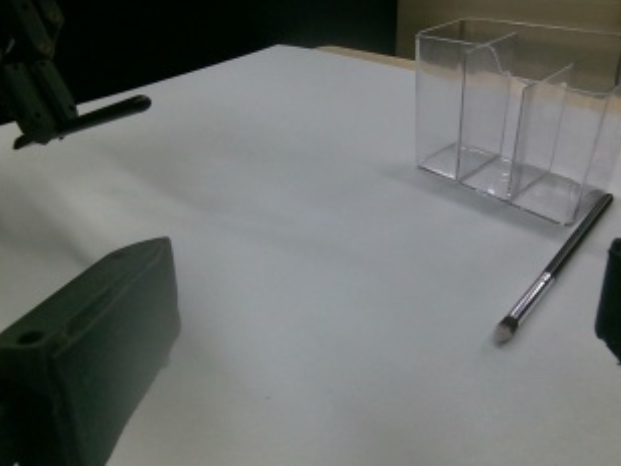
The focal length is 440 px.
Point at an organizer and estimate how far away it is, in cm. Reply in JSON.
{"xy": [529, 87], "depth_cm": 24.5}
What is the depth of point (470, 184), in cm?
31.1
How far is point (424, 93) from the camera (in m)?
0.306
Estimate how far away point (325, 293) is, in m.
0.241
